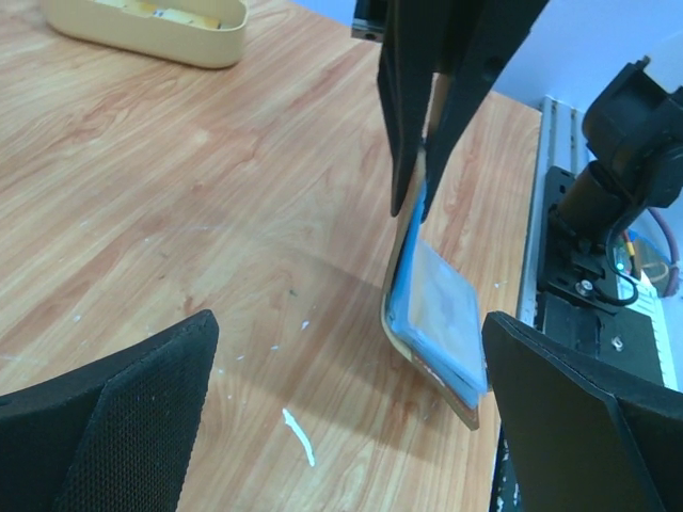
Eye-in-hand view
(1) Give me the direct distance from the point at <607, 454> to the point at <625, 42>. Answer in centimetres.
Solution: I get 69.3 centimetres.
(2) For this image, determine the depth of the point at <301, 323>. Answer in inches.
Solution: Around 11.6 inches.
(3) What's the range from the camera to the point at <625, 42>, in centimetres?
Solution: 59.5 centimetres, roughly.
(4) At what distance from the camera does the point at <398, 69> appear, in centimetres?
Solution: Depth: 18.1 centimetres.
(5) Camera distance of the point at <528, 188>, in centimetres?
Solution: 47.9 centimetres.
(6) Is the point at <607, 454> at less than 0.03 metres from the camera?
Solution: No.
